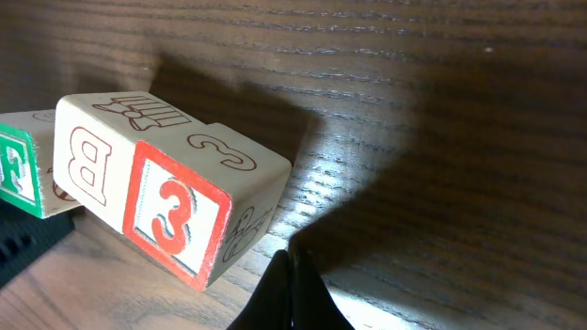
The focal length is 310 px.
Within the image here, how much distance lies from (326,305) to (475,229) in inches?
1.60

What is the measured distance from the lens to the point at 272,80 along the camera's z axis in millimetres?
85

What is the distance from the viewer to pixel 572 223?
6.5 centimetres

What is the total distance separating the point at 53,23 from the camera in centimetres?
11.7

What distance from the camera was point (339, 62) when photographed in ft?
0.249

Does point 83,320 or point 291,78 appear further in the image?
point 83,320

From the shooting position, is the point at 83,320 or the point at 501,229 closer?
the point at 501,229

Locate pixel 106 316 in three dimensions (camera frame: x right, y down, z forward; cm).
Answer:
(-9.8, 7.9, 15.6)

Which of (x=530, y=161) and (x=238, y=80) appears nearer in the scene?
(x=530, y=161)

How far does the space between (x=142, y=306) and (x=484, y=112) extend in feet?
0.509

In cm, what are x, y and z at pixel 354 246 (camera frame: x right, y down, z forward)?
(1.7, 2.3, 8.8)

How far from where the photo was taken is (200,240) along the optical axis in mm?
69

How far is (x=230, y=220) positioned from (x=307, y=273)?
0.95 inches

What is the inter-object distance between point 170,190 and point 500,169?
0.075m

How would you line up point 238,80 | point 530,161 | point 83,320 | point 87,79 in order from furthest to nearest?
point 83,320 → point 87,79 → point 238,80 → point 530,161

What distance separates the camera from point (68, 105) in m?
0.078

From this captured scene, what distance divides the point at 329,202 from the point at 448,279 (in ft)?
0.118

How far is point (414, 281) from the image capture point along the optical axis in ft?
0.271

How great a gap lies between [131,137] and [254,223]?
0.037 m

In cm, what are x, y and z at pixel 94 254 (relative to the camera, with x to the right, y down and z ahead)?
(-9.7, 4.4, 14.6)

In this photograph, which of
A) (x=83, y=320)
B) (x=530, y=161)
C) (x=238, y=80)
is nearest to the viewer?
(x=530, y=161)

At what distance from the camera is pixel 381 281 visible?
3.41 inches

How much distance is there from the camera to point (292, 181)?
0.297ft
